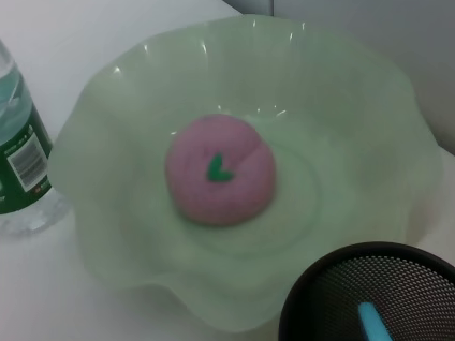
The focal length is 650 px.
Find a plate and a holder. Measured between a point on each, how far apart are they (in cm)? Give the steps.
Plate: at (116, 136), depth ≈ 40.1 cm
Holder: at (325, 308), depth ≈ 28.9 cm
Offset across the image ≈ 14.2 cm
Depth offset = 40.1 − 28.9 = 11.2 cm
Distance = √(offset across the image² + depth offset²) = √(14.2² + 11.2²) = 18.1 cm
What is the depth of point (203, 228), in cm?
39.0
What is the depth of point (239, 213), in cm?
38.0
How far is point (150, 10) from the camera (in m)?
0.531
